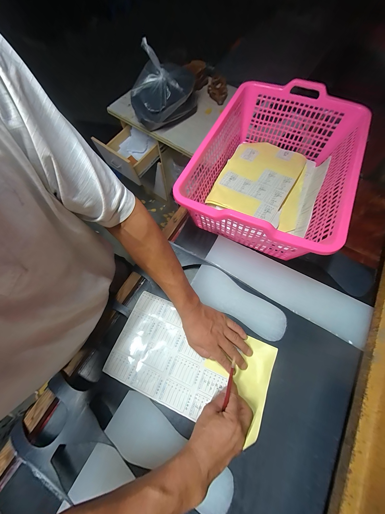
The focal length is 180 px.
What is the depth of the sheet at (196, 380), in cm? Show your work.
Opposite edges: (123, 327), (265, 401)
Physical size ≈ 36.7 cm
Size in the image = √((265 - 123)² + (401 - 327)²) = 160 px
Distance = focal length · physical size / size in the image = 180 · 36.7 / 160 = 41.3 cm
